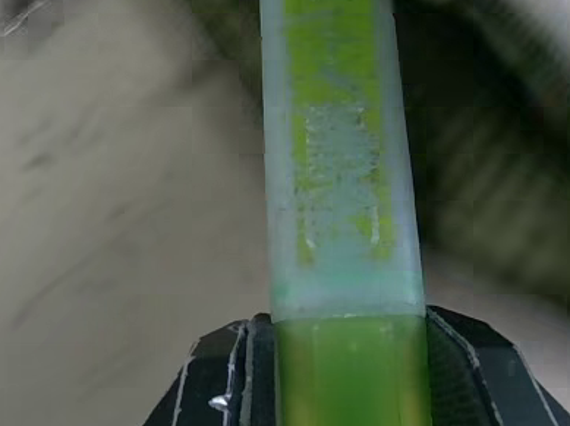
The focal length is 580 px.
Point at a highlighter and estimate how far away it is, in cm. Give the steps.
Position in the image: (342, 182)
Endpoints: (269, 239), (418, 226)
Apparent size = sqrt((418 - 269)**2 + (239 - 226)**2) = 150 px
Actual size ~ 2.4 cm
Distance = focal length * actual size / apparent size = 580 * 2.4 / 150 = 9.3 cm
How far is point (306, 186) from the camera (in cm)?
9.6
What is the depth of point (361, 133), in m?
0.10
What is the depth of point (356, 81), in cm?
10.0
